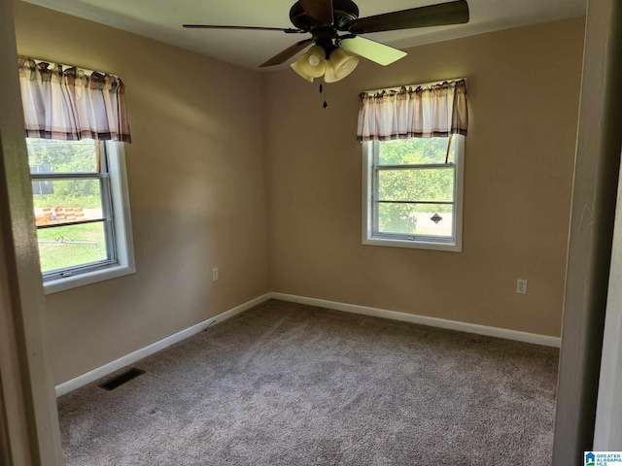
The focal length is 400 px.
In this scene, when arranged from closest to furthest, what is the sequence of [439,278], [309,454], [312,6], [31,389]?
[31,389] → [312,6] → [309,454] → [439,278]

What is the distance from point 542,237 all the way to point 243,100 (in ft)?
9.59

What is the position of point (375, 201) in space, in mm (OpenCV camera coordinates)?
(611, -299, 3746)

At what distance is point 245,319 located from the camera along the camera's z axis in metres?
3.84

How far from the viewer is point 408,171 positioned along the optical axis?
11.6 ft

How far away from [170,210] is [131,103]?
0.85 metres

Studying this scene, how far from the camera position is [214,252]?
3.71 metres

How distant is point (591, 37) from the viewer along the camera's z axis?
467 mm

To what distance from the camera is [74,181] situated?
267 cm

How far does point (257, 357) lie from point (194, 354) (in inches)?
19.8

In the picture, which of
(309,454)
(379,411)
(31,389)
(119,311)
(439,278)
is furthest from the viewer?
(439,278)

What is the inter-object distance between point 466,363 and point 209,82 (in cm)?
314

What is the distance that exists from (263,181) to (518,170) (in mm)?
2424

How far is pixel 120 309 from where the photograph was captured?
9.63 ft

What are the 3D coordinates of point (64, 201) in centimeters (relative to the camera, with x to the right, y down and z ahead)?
(-163, -21, 263)

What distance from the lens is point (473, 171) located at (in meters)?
3.22

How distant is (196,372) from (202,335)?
671mm

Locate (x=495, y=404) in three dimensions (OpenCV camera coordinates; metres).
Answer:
(1.10, 1.03, 2.38)

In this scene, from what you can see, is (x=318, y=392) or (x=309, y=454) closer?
(x=309, y=454)

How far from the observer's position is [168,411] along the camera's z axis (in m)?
2.38

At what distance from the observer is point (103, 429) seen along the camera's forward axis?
2211 mm

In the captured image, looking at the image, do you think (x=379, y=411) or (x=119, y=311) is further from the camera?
(x=119, y=311)

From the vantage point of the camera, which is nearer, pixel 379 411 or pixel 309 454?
pixel 309 454
